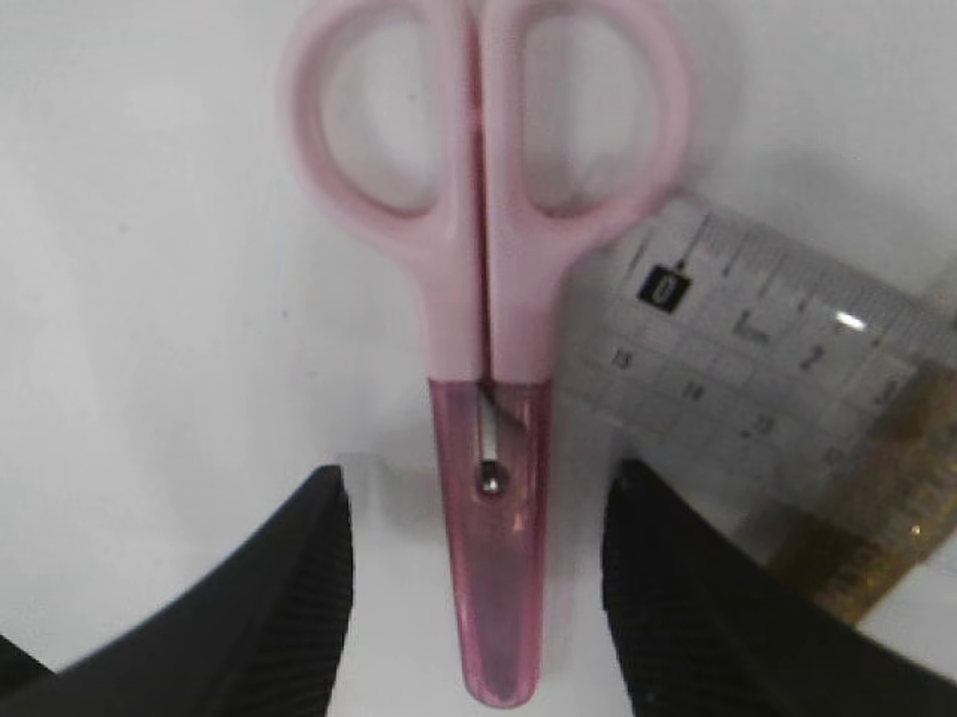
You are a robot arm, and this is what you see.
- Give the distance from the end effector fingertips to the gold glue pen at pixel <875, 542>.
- 0.059 meters
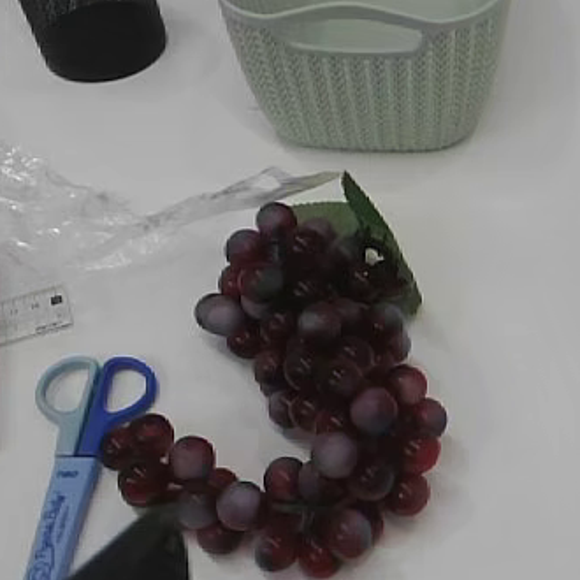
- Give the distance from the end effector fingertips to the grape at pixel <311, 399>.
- 0.234 meters
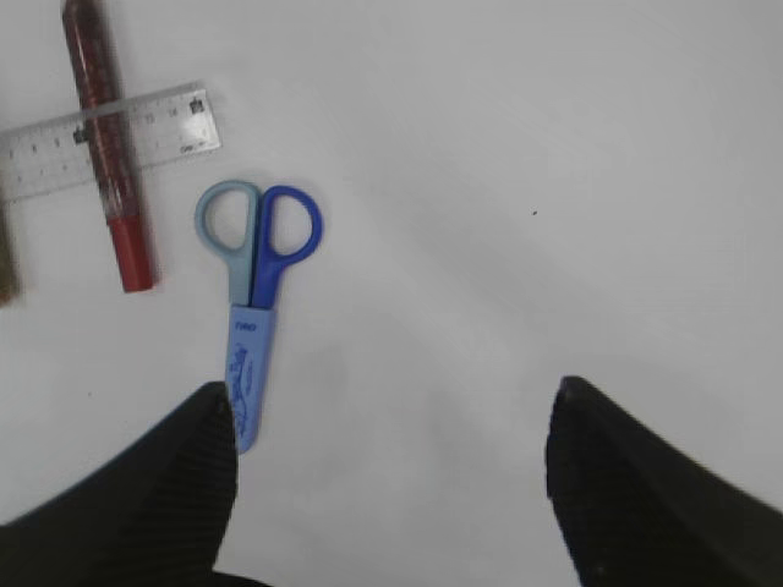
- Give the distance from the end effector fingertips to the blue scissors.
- 0.154 meters
